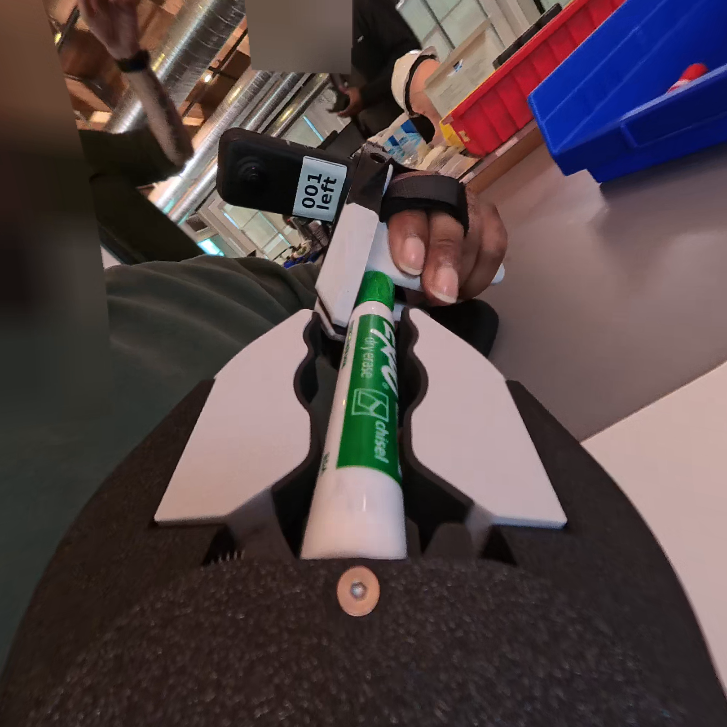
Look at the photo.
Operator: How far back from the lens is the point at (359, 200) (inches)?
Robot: 6.0in.
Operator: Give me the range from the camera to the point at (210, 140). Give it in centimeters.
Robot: 463.1cm.
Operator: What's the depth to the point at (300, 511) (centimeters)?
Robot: 7.7cm.
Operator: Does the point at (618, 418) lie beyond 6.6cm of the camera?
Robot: Yes.
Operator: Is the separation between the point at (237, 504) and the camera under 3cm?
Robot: No.
